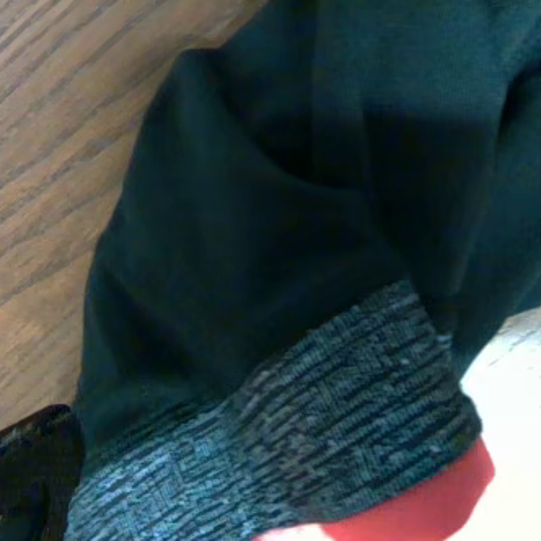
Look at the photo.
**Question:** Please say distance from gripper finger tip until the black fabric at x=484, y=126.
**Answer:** 90 mm

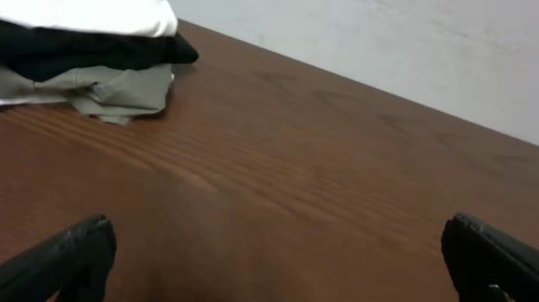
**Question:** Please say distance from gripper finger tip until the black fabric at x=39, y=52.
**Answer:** 278 mm

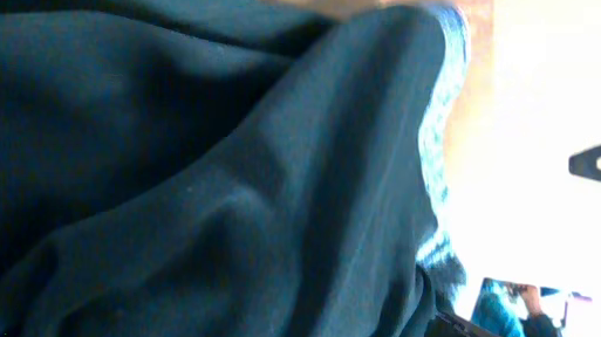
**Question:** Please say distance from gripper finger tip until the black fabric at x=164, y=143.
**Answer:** 65 mm

